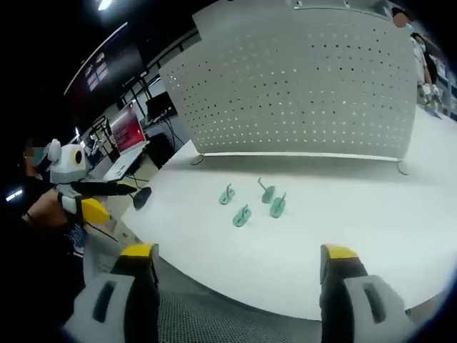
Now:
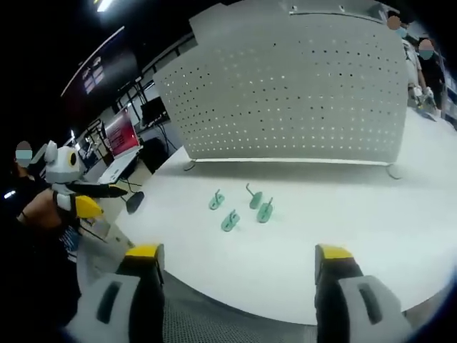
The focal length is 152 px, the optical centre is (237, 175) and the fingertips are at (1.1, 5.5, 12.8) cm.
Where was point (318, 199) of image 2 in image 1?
[329, 194]
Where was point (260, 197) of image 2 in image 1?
[273, 192]
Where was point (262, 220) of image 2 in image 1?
[275, 215]
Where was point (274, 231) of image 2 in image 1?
[286, 226]
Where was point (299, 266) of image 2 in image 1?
[308, 263]
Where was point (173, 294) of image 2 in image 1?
[181, 288]
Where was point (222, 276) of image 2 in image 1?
[232, 271]
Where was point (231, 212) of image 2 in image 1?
[243, 207]
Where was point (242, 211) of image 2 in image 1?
[254, 206]
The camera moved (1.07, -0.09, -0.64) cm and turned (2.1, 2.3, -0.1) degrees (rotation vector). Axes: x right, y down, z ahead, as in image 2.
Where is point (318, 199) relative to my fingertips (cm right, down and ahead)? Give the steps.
Match in image 1: (329, 194)
Lens distortion: too large to triangulate
Estimated depth ≈ 28.9 cm
Right of the camera ≈ 17.5 cm
Down from the camera ≈ 5.0 cm
Offset = (right, down, depth) − fingertips = (17.5, 5.0, 28.9) − (1.1, 5.5, 12.8) = (16.4, -0.5, 16.1) cm
Would closing now pinch that exact spot? no
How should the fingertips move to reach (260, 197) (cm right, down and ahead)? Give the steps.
Match in image 1: (273, 192)
Lens distortion: small
Corrected for the turn = (273, 192) rotated by (-2.1, -2.3, 0.1) degrees = (267, 198)
Parallax in x = 267 − 260 = 7 px, too small to triangulate
Estimated depth ≈ 33.3 cm
Right of the camera ≈ 5.3 cm
Down from the camera ≈ 4.9 cm
Offset = (right, down, depth) − fingertips = (5.3, 4.9, 33.3) − (1.1, 5.5, 12.8) = (4.2, -0.6, 20.5) cm
Would closing now pinch that exact spot? no
